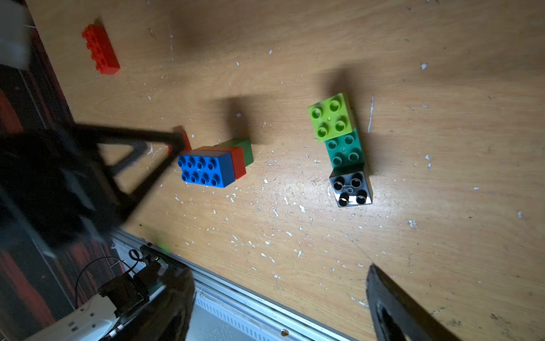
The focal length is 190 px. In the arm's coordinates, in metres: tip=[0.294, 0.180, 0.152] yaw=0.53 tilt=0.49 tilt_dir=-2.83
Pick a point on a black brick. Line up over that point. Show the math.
Black brick: at (351, 189)
Spot straight below the gripper: (336, 173)
Gap right in the picture ≈ 0.020 m
Gap up in the picture ≈ 0.003 m
Picture right, in the arm's axes = (cos(yaw), sin(yaw)) = (cos(0.53), sin(0.53)) = (0.863, 0.506)
Picture up, in the arm's axes = (-sin(yaw), cos(yaw)) = (-0.506, 0.863)
Move = gap right × picture right + gap up × picture up = 0.020 × (0.863, 0.506) + 0.003 × (-0.506, 0.863) = (0.016, 0.013) m
Goal = tip + move = (0.294, 0.180) + (0.016, 0.013) = (0.310, 0.193) m
Length of the move = √(0.016² + 0.013²) = 0.021 m
Already lined up (within 0.02 m)? 0.021 ≥ 0.02, so no
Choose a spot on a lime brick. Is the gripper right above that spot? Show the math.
Lime brick: at (331, 117)
Spot straight below the gripper: (336, 173)
Gap right in the picture ≈ -0.003 m
Gap up in the picture ≈ 0.062 m
Picture right, in the arm's axes = (cos(yaw), sin(yaw)) = (cos(0.53), sin(0.53)) = (0.863, 0.506)
Picture up, in the arm's axes = (-sin(yaw), cos(yaw)) = (-0.506, 0.863)
Move = gap right × picture right + gap up × picture up = -0.003 × (0.863, 0.506) + 0.062 × (-0.506, 0.863) = (-0.034, 0.052) m
Goal = tip + move = (0.294, 0.180) + (-0.034, 0.052) = (0.260, 0.232) m
Length of the move = √((-0.034)² + 0.052²) = 0.062 m
Lined up (within 0.02 m)? 0.062 ≥ 0.02, so no
